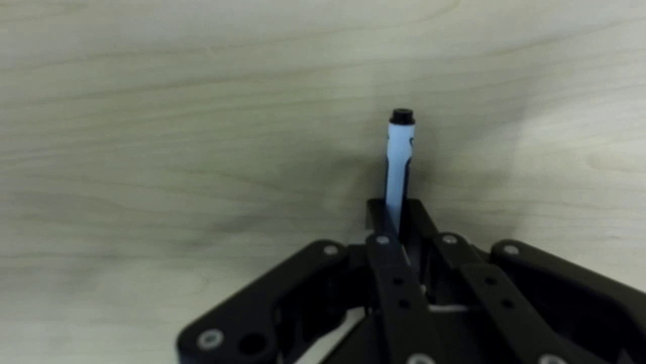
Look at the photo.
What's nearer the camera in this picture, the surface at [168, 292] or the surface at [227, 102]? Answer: The surface at [227, 102] is closer.
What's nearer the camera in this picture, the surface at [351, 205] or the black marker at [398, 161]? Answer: The black marker at [398, 161] is closer.
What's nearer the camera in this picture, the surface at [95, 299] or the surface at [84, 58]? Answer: The surface at [84, 58] is closer.
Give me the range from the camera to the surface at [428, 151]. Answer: Approximately 17.4 cm.
